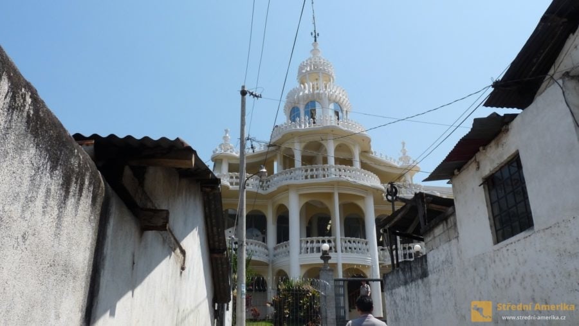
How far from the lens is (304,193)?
21.0 m

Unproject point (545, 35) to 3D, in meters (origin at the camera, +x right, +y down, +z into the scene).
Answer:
(3.60, -1.80, 5.98)

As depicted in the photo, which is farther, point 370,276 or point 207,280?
point 370,276

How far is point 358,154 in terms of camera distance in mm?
23156

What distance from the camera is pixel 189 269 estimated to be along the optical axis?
23.7 ft

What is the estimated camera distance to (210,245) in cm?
870

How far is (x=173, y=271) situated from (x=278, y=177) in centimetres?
1568

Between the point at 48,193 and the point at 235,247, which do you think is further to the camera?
the point at 235,247

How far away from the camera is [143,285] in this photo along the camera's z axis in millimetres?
4809

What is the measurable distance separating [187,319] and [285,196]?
14348mm

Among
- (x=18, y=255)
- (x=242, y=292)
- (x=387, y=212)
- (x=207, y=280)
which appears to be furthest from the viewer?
(x=387, y=212)

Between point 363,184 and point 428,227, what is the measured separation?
11.3 m

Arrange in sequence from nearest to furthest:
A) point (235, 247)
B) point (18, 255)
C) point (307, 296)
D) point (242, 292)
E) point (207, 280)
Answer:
1. point (18, 255)
2. point (207, 280)
3. point (242, 292)
4. point (307, 296)
5. point (235, 247)

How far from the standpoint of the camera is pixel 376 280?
14.2 m

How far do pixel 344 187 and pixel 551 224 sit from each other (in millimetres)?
15557

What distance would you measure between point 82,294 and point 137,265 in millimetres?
1315

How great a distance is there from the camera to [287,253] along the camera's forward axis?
66.8 feet

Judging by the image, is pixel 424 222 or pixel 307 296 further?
pixel 307 296

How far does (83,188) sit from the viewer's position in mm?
3178

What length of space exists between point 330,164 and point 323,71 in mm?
7171

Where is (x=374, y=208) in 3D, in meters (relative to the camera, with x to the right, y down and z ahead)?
(4.83, 2.59, 24.09)

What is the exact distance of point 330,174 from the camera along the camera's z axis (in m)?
20.8

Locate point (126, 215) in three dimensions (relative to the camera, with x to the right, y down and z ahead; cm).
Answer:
(-157, 50, 410)
